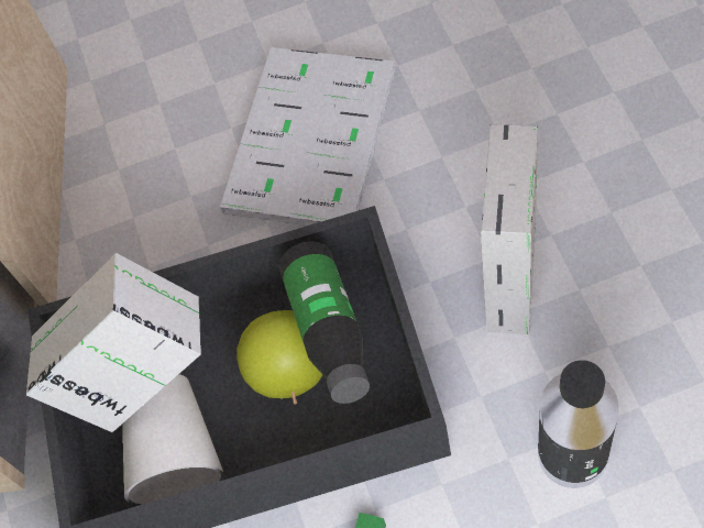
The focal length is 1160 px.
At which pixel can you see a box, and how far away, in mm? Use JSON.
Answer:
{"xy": [509, 227], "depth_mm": 822}

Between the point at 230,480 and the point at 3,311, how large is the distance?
0.824 feet

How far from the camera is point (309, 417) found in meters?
0.963

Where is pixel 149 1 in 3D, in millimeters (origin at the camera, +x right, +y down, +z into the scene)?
(-209, -270, 1195)

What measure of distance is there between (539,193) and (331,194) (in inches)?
7.32

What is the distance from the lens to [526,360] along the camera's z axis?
0.965 meters

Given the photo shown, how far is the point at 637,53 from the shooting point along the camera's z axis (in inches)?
42.91

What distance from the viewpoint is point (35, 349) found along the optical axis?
89.5cm

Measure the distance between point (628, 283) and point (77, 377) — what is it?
1.509 feet

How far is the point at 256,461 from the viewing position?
0.952 m

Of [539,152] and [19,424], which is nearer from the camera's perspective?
[19,424]

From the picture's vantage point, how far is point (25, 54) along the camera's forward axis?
1.049 m

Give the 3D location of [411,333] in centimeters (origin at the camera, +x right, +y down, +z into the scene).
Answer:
(4.7, 5.5, 90.7)

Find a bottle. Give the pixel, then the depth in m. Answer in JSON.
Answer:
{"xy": [576, 425], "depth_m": 0.802}

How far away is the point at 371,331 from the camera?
3.253ft

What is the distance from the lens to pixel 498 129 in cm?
86.1

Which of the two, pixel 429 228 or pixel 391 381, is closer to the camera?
pixel 391 381

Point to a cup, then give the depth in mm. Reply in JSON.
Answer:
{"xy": [167, 447], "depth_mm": 887}

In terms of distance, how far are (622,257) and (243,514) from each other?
38.5cm

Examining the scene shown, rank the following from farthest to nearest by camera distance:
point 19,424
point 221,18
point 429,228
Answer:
point 221,18, point 429,228, point 19,424
